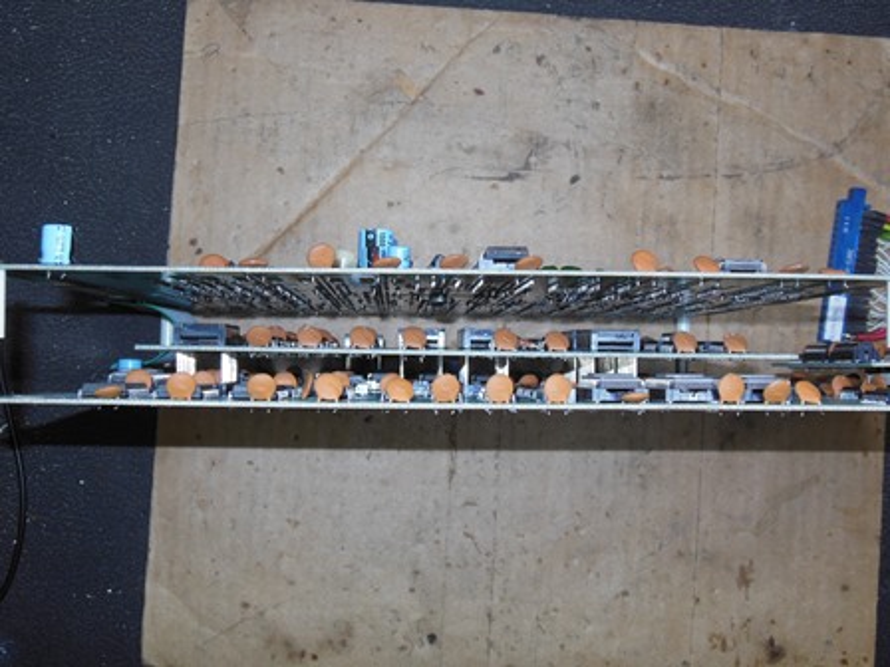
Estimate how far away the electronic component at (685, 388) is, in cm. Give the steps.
Edge pixels: (645, 387), (717, 387)
Actual size ≈ 2.3 cm
Apparent size = 717 - 645 = 72 px
Focal length ≈ 1100 px
Distance from the camera = focal length × actual size / apparent size = 1100 × 2.3 / 72 = 35.1 cm
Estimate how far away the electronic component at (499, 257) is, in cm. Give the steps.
Edge pixels: (479, 257), (527, 256)
Actual size ≈ 1.6 cm
Apparent size = √((527 - 479)² + (257 - 256)²) = 48 px
Distance from the camera = focal length × actual size / apparent size = 1100 × 1.6 / 48 = 36.7 cm
